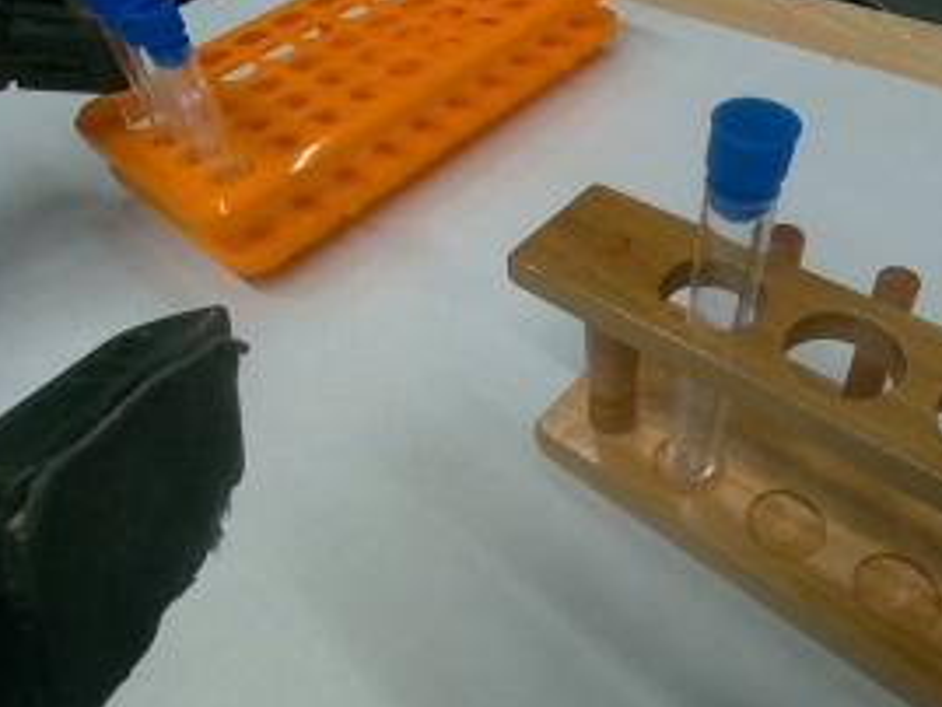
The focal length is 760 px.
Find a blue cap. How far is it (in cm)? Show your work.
Location: (758, 127)
Edge pixels: (754, 99), (754, 215)
Apparent size = 215 − 99 = 116 px
Physical size ≈ 2.1 cm
Distance from the camera = focal length × physical size ÷ apparent size = 760 × 2.1 ÷ 116 = 13.8 cm
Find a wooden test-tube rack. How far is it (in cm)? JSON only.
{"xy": [845, 519], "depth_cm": 19.8}
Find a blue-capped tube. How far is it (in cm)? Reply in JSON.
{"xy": [183, 99], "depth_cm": 25.7}
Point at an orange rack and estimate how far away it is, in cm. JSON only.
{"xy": [379, 68], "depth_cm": 33.0}
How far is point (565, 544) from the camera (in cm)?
21.9
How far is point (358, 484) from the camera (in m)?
0.24
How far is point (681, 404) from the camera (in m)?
0.19
